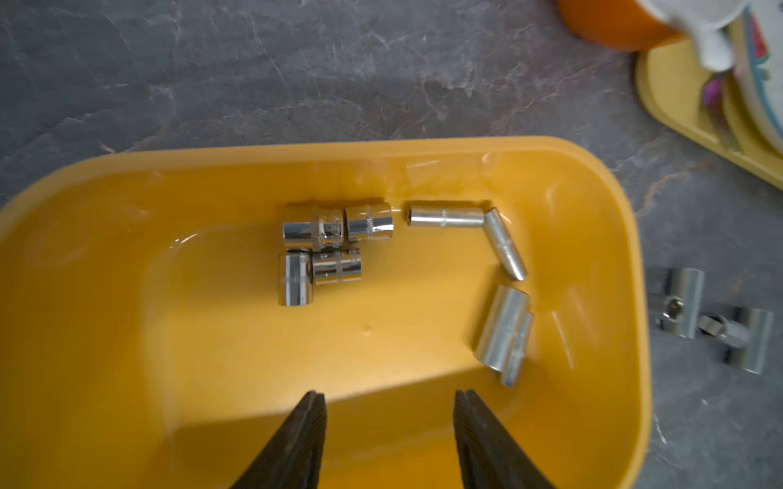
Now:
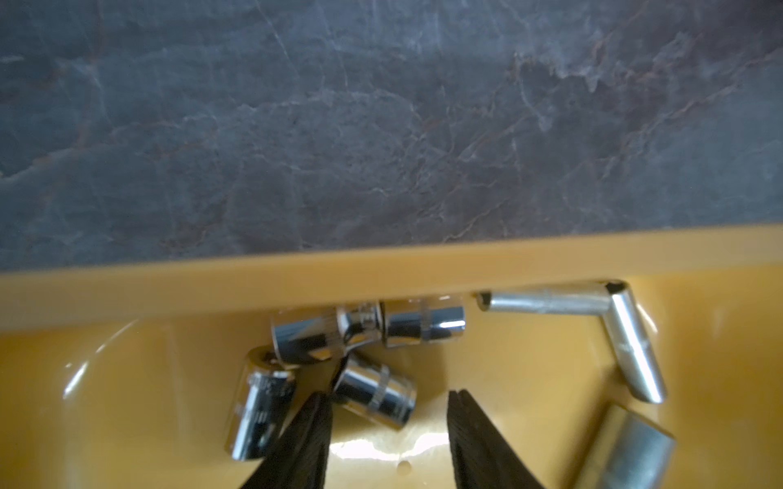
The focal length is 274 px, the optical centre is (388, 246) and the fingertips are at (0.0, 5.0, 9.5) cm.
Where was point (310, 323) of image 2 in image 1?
[303, 225]
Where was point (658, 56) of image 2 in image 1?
[508, 75]
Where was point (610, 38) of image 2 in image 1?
[477, 65]
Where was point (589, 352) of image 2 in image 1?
[479, 255]
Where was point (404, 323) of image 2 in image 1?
[358, 226]
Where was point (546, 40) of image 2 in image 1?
[438, 68]
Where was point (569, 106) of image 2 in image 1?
[456, 105]
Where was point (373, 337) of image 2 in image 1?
[338, 241]
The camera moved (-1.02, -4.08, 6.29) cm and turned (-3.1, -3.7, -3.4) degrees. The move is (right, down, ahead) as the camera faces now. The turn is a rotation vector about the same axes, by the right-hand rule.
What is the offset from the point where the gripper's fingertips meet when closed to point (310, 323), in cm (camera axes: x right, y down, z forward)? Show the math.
Same point in image 1: (303, 225)
Lens distortion: small
Corrected for the turn = (303, 225) rotated by (3.1, 3.7, 3.4) degrees = (323, 206)
Parallax in y = 206 - 323 = -117 px
Pixels from centre = 206 - 246 = -40 px
Depth = (focal length * move down - pixels from centre * move ahead) / parallax = (274 * (-4.08) - (-40) * 6.29) / (-117) = (-1117.92 - (-251.6)) / (-117) = -866.32 / (-117) = 7.4 cm
Right of the camera ≈ -2.1 cm
Down from the camera ≈ 1.9 cm
From the fingertips = (right, down, depth) - fingertips = (-2.1, 1.9, 7.4) - (0.0, 5.0, 9.5) = (-2.1, -3.1, -2.1) cm
Would the fingertips close on that exact spot? no
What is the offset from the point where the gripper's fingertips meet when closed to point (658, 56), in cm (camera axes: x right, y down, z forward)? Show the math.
Same point in image 1: (508, 75)
Lens distortion: small
Corrected for the turn = (508, 75) rotated by (3.1, 3.7, 3.4) degrees = (546, 56)
Parallax in x = 546 - 658 = -112 px
Pixels from centre = 546 - 388 = 158 px
Depth = (focal length * move right - pixels from centre * move ahead) / parallax = (274 * (-1.02) - 158 * 6.29) / (-112) = (-279.48 - 993.82) / (-112) = -1273.3 / (-112) = 11.4 cm
Right of the camera ≈ 11.3 cm
Down from the camera ≈ -7.5 cm
From the fingertips = (right, down, depth) - fingertips = (11.3, -7.5, 11.4) - (0.0, 5.0, 9.5) = (11.3, -12.5, 1.9) cm
Would the fingertips close on that exact spot? no
